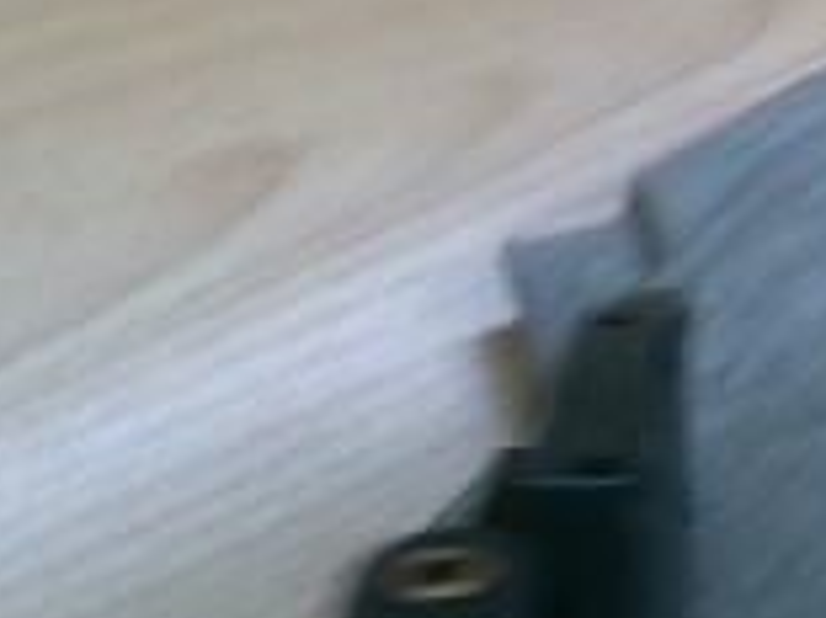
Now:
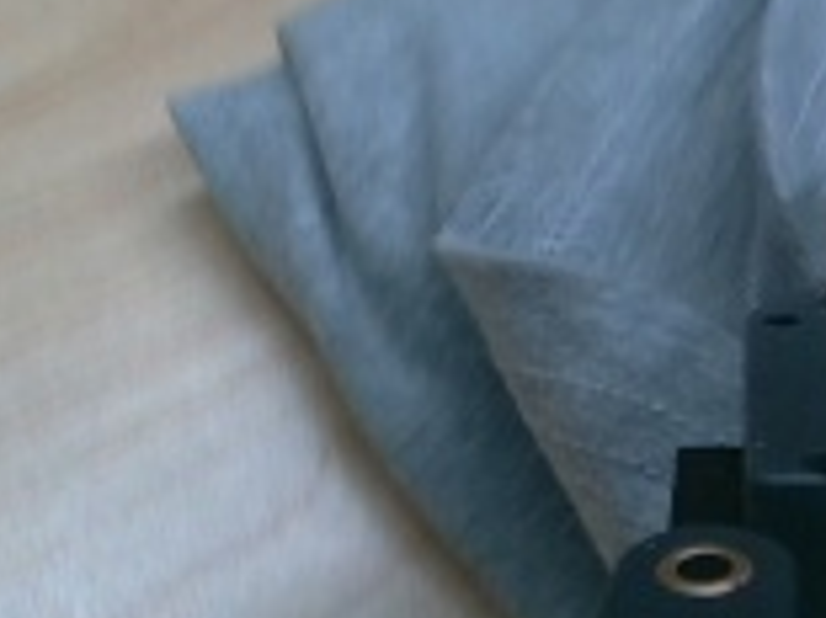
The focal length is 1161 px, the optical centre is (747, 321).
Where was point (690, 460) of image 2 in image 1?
on the gripper
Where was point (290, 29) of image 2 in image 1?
[643, 180]
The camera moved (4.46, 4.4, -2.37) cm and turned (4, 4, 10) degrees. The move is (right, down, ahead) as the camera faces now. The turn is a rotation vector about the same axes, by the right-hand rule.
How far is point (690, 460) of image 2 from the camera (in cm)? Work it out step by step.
Same point in image 1: it moves with the camera, so can't triangulate
Depth: about 9.6 cm
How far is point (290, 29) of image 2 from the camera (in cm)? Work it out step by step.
Same point in image 1: (643, 180)
Lens distortion: small
With the camera's turn undone = (643, 180) rotated by (-4, -4, -10) degrees = (546, 288)
Shift in y = 288 - 29 = 259 px
Pixels from centre = 288 - 321 = -33 px
Depth = (focal length * move down - pixels from centre * move ahead) / shift = (1161 * 4.4 - (-33) * (-2.37)) / 259 = (5108.4 - 78.21) / 259 = 5030.19 / 259 = 19.4 cm
